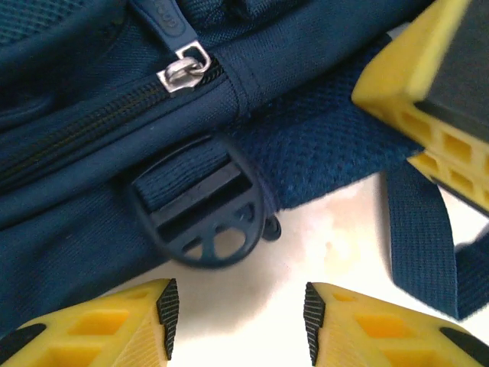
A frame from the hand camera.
- To switch this shot from landscape to portrait, suppose you rotate it a quarter turn to the right, clockwise. Would the strap buckle @ column 203, row 209 then sit below or above the loose webbing strap @ column 420, row 244?
A: below
B: above
- B: above
- If both were identical tools, which would look smaller to this wrist camera, the loose webbing strap @ column 420, row 244 or the strap buckle @ column 203, row 209?
A: the loose webbing strap
B: the strap buckle
- A: the loose webbing strap
- If the loose webbing strap @ column 420, row 244 and the strap buckle @ column 203, row 209 were towed in a line straight toward the camera, would the loose webbing strap @ column 420, row 244 be in front?
A: no
B: yes
- A: no
- If the camera image were flipped horizontally, on which side of the strap buckle @ column 203, row 209 would the loose webbing strap @ column 420, row 244 appear, left or right?
A: right
B: left
- B: left
